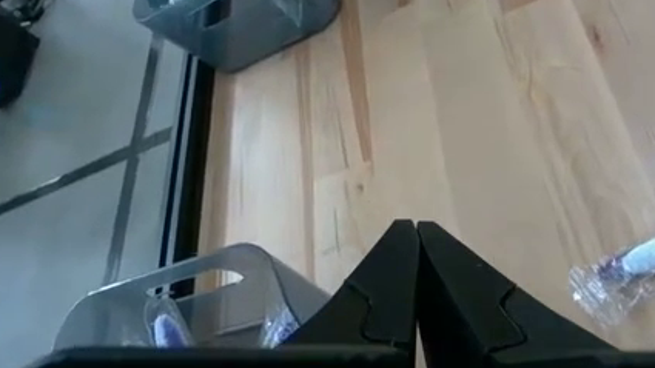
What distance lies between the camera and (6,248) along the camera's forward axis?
243.5 centimetres

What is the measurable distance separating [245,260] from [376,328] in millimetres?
168

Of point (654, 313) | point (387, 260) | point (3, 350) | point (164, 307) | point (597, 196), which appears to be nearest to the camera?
point (387, 260)

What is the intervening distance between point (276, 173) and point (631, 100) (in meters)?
0.222

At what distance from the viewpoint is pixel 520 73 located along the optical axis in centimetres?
27.3

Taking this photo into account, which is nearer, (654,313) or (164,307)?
(654,313)

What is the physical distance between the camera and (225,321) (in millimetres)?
309

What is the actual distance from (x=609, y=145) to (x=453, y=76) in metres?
0.103

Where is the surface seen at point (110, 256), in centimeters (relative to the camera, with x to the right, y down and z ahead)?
(-81.0, 27.0, 196.4)

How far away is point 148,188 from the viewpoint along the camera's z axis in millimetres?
2009

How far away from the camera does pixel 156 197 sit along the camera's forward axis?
1958 millimetres

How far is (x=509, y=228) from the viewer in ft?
0.791

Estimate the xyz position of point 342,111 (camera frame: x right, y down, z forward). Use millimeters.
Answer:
(11, -49, 339)

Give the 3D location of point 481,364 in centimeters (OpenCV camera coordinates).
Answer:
(1.9, 2.3, 6.2)

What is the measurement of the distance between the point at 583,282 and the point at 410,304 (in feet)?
0.582

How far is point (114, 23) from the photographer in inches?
113.62

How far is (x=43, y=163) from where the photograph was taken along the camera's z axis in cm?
260.5

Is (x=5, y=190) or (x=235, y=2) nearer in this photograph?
(x=235, y=2)

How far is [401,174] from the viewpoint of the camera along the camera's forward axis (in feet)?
0.956

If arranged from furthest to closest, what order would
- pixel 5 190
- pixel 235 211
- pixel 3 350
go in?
pixel 5 190
pixel 3 350
pixel 235 211

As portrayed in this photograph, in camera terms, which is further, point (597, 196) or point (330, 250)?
point (330, 250)

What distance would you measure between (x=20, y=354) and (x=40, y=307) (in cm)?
17.9

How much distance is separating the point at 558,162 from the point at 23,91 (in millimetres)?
3575
